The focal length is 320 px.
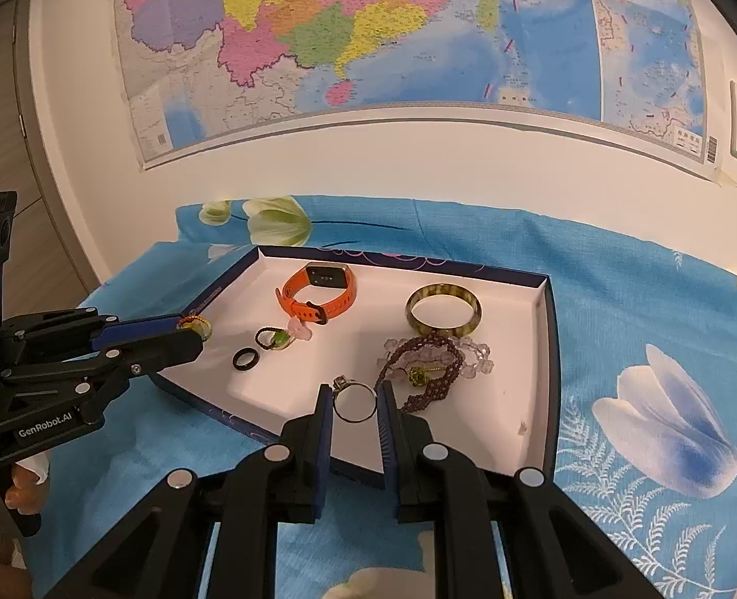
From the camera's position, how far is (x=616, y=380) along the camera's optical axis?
0.570 feet

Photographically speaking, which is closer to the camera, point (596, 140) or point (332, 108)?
point (596, 140)

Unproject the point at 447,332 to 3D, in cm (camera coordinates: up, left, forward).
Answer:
(-2.4, -5.9, 22.8)

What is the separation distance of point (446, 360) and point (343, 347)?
0.259ft

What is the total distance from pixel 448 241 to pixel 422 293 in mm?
91

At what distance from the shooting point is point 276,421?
0.192 m

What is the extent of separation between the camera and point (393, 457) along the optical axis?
0.258 ft

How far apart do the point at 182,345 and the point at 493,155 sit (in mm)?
316

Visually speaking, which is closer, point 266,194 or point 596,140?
point 596,140

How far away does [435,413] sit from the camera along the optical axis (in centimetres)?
18.6

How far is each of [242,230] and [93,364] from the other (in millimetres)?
401

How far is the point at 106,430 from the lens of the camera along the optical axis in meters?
0.183

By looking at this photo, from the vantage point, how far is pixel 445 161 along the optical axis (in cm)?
31.0

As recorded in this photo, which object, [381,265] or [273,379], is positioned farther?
[381,265]

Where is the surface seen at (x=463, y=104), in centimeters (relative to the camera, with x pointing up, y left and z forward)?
(19.5, -9.6, 26.4)

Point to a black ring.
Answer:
(246,359)

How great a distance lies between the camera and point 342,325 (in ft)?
0.848

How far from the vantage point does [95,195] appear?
71.4cm

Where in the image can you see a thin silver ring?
(354, 404)
